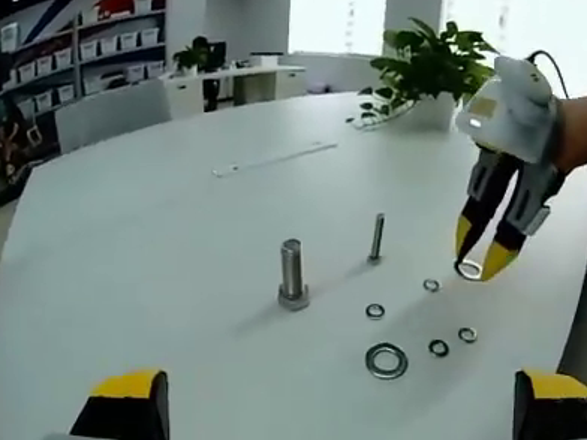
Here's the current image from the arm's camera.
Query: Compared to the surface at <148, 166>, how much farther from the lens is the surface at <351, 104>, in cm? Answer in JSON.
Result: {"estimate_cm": 58.4}
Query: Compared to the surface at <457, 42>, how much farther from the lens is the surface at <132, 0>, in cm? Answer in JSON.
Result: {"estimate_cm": 273.0}
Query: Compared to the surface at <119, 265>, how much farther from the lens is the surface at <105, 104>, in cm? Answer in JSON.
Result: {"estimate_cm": 61.0}
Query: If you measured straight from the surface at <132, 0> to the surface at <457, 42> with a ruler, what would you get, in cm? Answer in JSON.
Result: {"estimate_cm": 493.9}
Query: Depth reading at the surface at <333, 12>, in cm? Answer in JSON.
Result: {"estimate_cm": 343.2}
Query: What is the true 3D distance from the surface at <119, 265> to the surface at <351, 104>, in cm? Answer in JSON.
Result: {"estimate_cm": 112.1}
